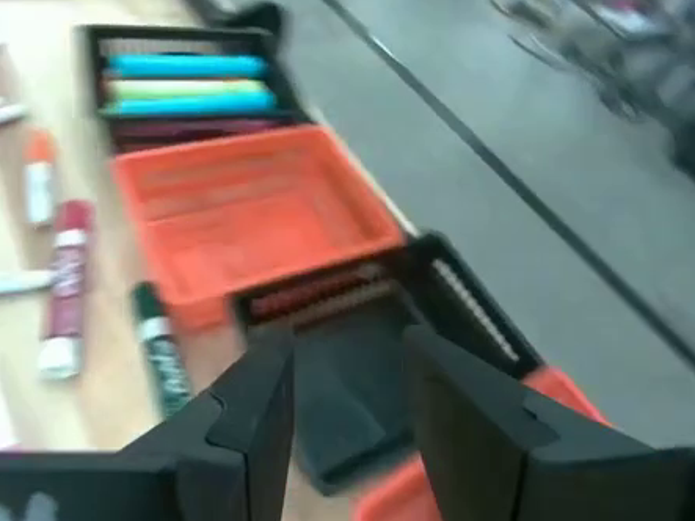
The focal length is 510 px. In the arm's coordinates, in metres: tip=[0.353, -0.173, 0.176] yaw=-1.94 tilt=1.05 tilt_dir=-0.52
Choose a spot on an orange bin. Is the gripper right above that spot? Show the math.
Orange bin: pixel (254, 207)
Spot straight below the gripper: (226, 519)
Error right in the image ≈ 0.001 m
Error up in the image ≈ 0.211 m
Image right, in the arm's axes = (cos(yaw), sin(yaw)) = (cos(-1.94), sin(-1.94)) = (-0.361, -0.933)
Image up, in the arm's axes = (-sin(yaw), cos(yaw)) = (0.933, -0.361)
Move = error right * image right + error up * image up = 0.001 * (-0.361, -0.933) + 0.211 * (0.933, -0.361) = (0.197, -0.077) m
New position = tip + move = (0.353, -0.173) + (0.197, -0.077) = (0.550, -0.250) m
Length of the move = sqrt(0.197^2 + (-0.077)^2) = 0.212 m
Lined up (within 0.02 m)? 0.212 >= 0.02, so no
